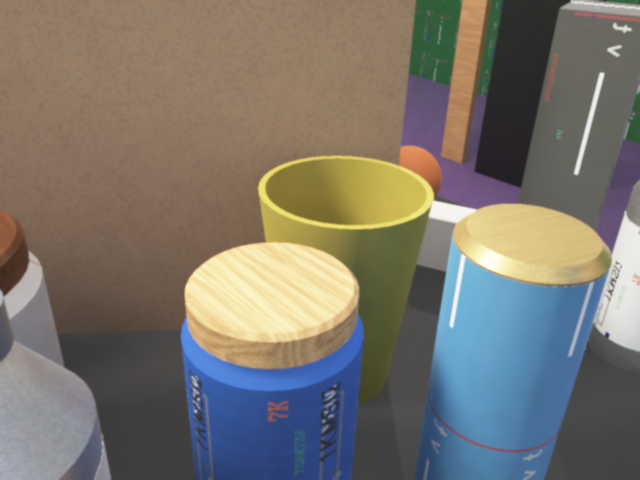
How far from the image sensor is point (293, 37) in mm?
290

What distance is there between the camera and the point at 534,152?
348 millimetres

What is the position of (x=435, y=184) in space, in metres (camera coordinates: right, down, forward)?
(0.095, -0.046, 0.492)

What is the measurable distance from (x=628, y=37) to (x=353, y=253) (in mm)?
182

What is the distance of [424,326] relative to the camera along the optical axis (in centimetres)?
37.8

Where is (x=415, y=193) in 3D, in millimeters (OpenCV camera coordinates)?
(48, -23, 299)

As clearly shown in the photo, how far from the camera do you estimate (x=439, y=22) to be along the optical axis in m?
4.438

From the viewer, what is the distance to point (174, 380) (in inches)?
12.93

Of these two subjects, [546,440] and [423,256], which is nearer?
[546,440]

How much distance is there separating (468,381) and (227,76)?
0.603 ft

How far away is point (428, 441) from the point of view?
9.71 inches

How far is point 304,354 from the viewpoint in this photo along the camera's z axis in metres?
0.194

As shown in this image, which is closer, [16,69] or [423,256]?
[16,69]

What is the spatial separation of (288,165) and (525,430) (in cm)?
16.7

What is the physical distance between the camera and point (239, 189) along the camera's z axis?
1.071 feet

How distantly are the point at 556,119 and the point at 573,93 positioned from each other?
0.017 m

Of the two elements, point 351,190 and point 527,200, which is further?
point 527,200
